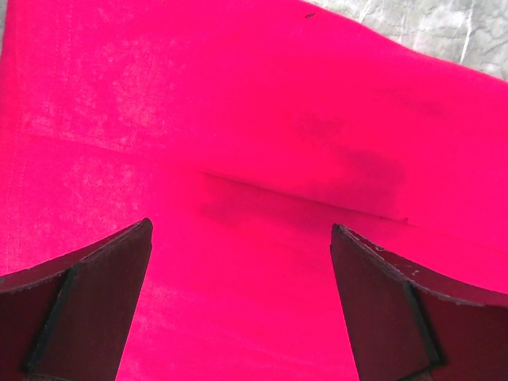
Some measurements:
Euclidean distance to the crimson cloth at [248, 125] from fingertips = 67 mm.
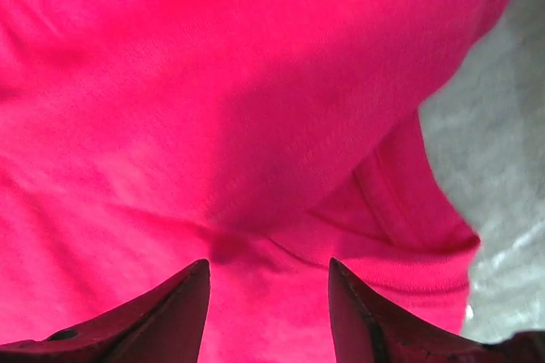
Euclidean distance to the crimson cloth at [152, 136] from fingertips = 67 mm.
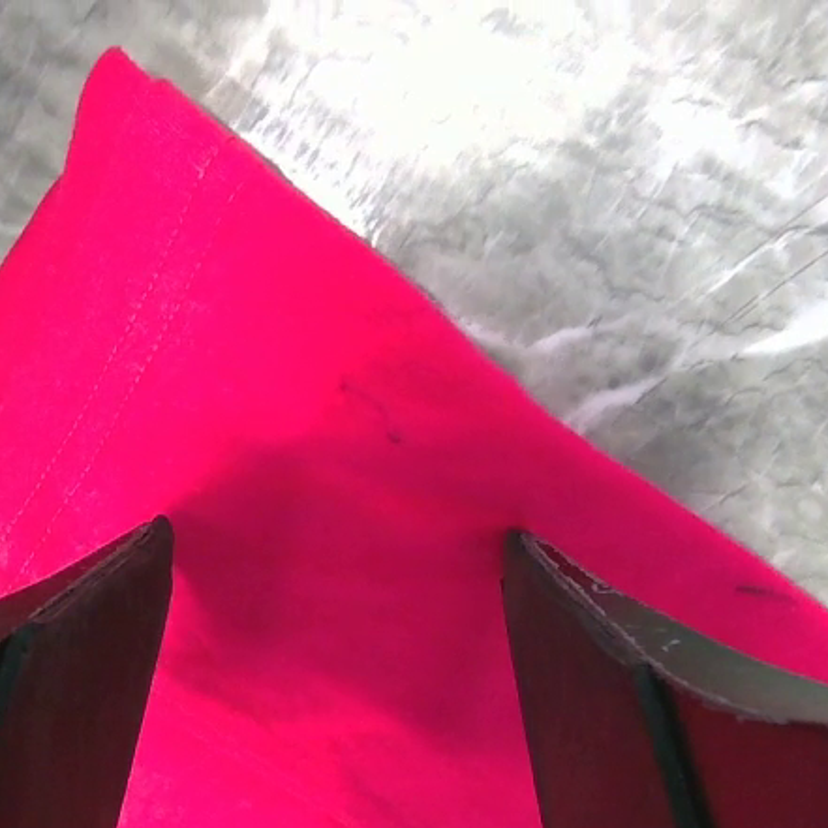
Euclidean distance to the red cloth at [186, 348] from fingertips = 49 mm.
